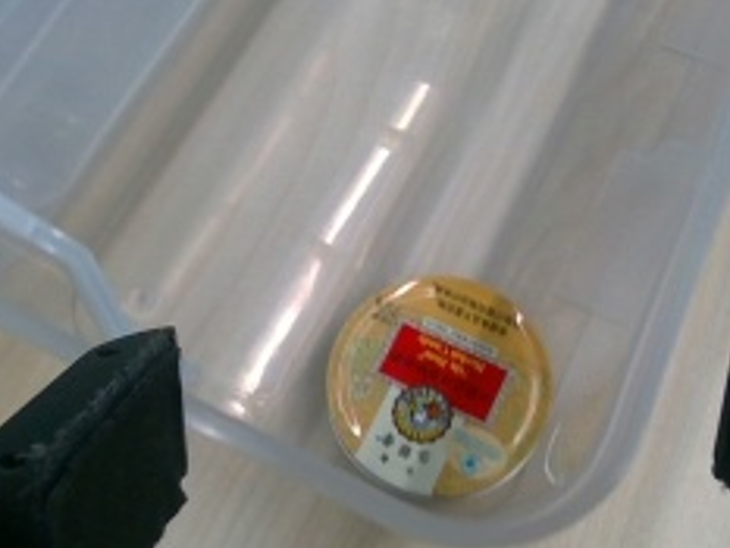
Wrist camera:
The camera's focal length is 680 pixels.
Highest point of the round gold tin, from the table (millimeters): 30
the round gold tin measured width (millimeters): 68
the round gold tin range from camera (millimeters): 207
